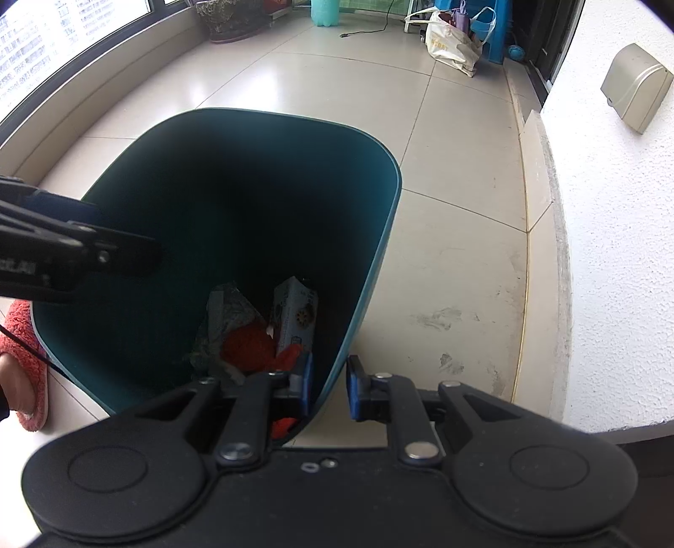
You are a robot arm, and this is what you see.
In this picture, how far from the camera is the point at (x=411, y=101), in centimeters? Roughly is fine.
72

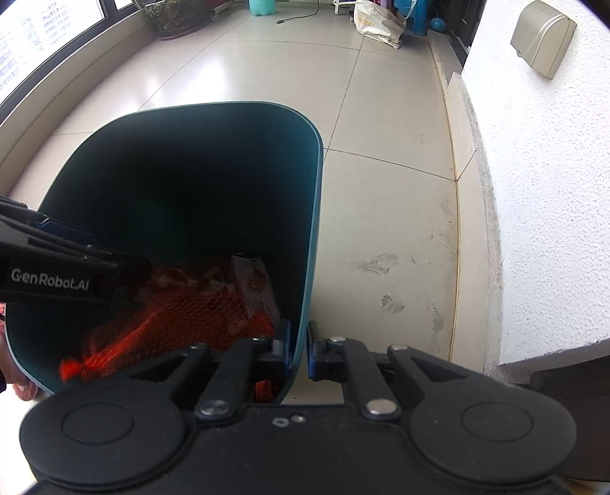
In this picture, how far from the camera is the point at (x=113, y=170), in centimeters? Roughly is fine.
20

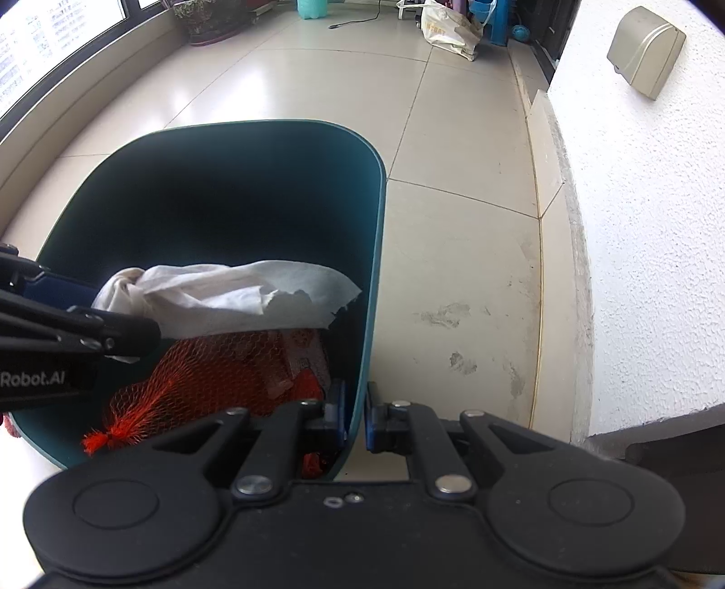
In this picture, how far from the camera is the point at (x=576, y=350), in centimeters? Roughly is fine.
32

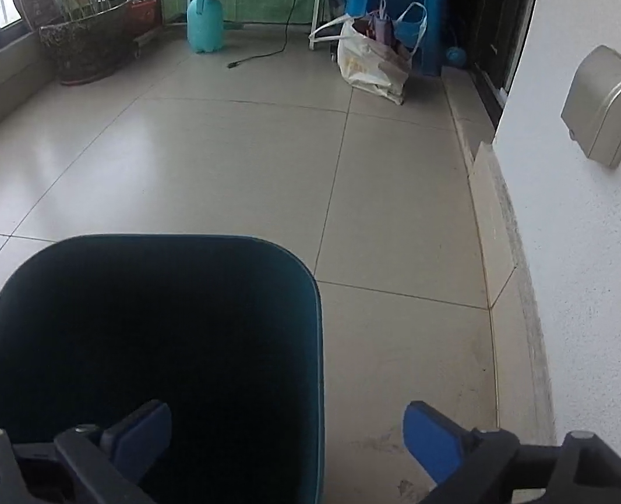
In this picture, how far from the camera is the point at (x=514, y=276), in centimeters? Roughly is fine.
56

